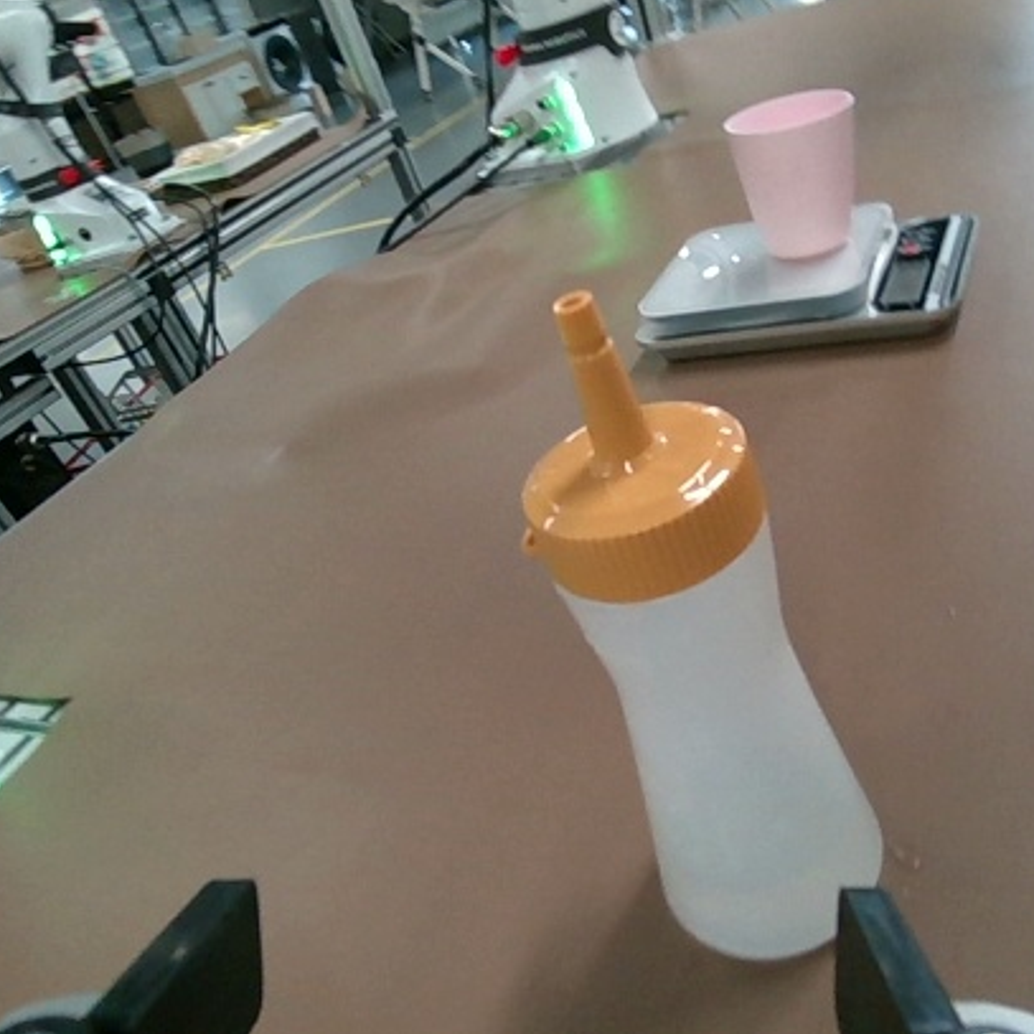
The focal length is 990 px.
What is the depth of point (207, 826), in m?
0.403
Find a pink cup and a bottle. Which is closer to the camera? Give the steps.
Pink cup: at (793, 143), depth ≈ 56.1 cm
Bottle: at (646, 506), depth ≈ 20.3 cm
Depths: 20.3 < 56.1
Answer: bottle
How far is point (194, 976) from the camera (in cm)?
12.7
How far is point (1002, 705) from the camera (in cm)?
33.5
